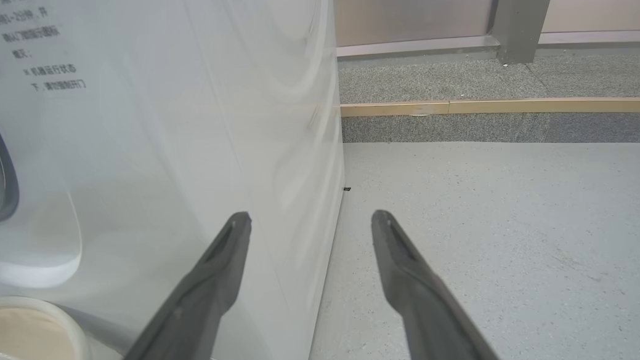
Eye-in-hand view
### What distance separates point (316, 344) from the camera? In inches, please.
17.7

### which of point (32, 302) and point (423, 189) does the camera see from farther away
point (423, 189)

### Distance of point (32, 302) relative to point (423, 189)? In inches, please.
26.2

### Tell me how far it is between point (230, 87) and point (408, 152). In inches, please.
26.4

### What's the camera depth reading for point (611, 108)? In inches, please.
26.8

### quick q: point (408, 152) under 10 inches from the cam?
no

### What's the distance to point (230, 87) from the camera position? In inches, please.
7.2

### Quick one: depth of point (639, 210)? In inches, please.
22.4

